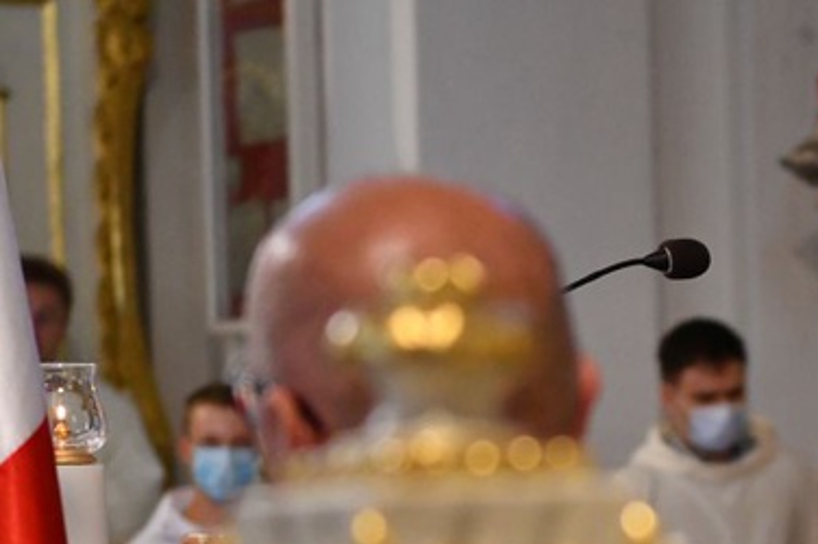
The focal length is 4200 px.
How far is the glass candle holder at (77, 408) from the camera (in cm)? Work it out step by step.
Opposite edges: (68, 362), (82, 465)
True size across the view: about 15.5 cm
Apparent size = sqrt((82 - 68)^2 + (465 - 362)^2) = 104 px
Depth = focal length * true size / apparent size = 4200 * 15.5 / 104 = 626.0 cm
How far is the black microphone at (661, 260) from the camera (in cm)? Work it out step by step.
Opposite edges: (564, 286), (708, 270)
True size across the view: about 18.6 cm
Apparent size = sqrt((708 - 564)^2 + (286 - 270)^2) = 145 px
Depth = focal length * true size / apparent size = 4200 * 18.6 / 145 = 538.8 cm
